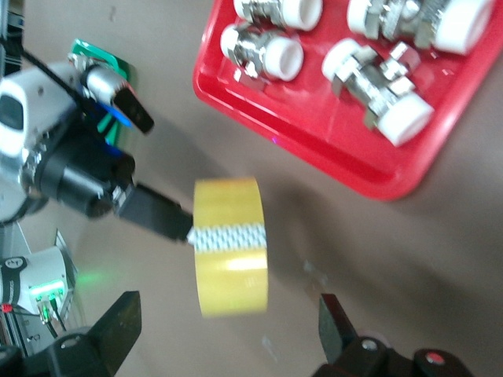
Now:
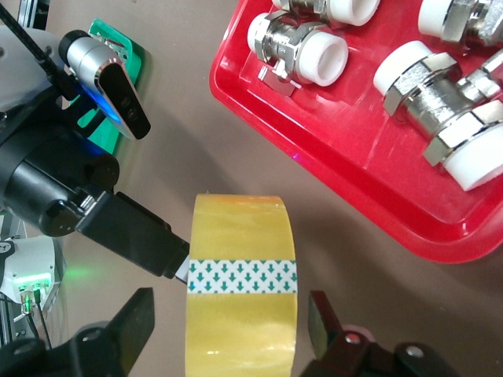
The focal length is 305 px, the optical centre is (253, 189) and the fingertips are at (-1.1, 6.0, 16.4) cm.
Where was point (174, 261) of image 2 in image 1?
[184, 231]
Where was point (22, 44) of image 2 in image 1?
[53, 80]
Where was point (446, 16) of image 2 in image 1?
[364, 21]
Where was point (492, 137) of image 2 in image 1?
[405, 104]
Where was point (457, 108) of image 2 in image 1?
[380, 86]
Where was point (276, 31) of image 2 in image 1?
[244, 40]
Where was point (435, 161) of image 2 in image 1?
[370, 126]
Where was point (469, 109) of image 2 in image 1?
[387, 86]
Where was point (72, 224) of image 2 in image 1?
[107, 209]
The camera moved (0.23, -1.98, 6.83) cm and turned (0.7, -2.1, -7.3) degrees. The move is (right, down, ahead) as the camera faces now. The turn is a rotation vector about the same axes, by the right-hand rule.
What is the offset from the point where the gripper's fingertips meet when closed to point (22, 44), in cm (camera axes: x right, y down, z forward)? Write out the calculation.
In image 1: (53, 80)
Lens distortion: small
Corrected for the turn = (53, 80) rotated by (-0.7, 2.1, 7.3) degrees = (84, 63)
Shift in x = 84 - 22 = 62 px
Pixels from centre = 84 - 253 = -169 px
Depth = (focal length * move right - pixels from centre * move ahead) / shift = (305 * 0.23 - (-169) * 6.83) / 62 = (70.15 - (-1154.27)) / 62 = 1224.42 / 62 = 19.7 cm
Right of the camera ≈ -15.1 cm
Down from the camera ≈ -9.5 cm
From the fingertips = (right, down, depth) - fingertips = (-15.1, -9.5, 19.7) - (-1.1, 6.0, 16.4) = (-14.0, -15.5, 3.3) cm
Between the fingers? no
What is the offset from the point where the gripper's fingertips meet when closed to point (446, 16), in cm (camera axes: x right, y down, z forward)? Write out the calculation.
In image 1: (364, 21)
Lens distortion: small
Corrected for the turn = (364, 21) rotated by (-0.7, 2.1, 7.3) degrees = (397, 40)
Shift in x = 397 - 446 = -49 px
Pixels from centre = 397 - 253 = 144 px
Depth = (focal length * move right - pixels from centre * move ahead) / shift = (305 * 0.23 - 144 * 6.83) / (-49) = (70.15 - 983.52) / (-49) = -913.37 / (-49) = 18.6 cm
Right of the camera ≈ 11.8 cm
Down from the camera ≈ -10.7 cm
From the fingertips = (right, down, depth) - fingertips = (11.8, -10.7, 18.6) - (-1.1, 6.0, 16.4) = (12.9, -16.7, 2.2) cm
Between the fingers? no
